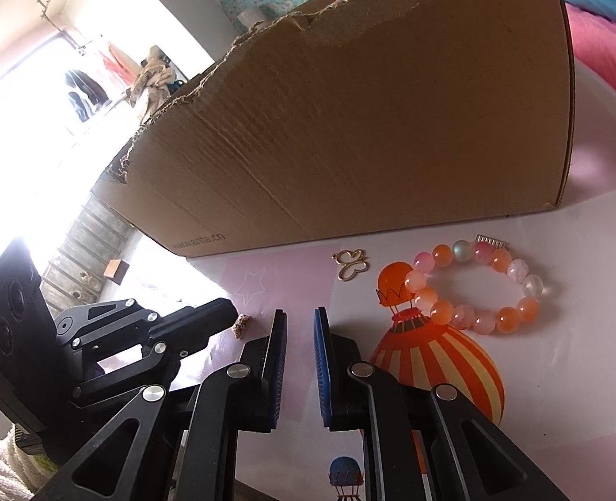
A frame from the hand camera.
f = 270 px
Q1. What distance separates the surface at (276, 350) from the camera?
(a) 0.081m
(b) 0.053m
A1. (a) 0.081m

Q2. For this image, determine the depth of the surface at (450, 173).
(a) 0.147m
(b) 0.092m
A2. (b) 0.092m

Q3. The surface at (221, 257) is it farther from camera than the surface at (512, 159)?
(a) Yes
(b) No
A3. (a) Yes

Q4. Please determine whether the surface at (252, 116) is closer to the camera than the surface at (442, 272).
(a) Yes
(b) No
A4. (a) Yes

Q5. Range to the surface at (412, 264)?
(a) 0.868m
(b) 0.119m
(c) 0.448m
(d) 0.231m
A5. (b) 0.119m

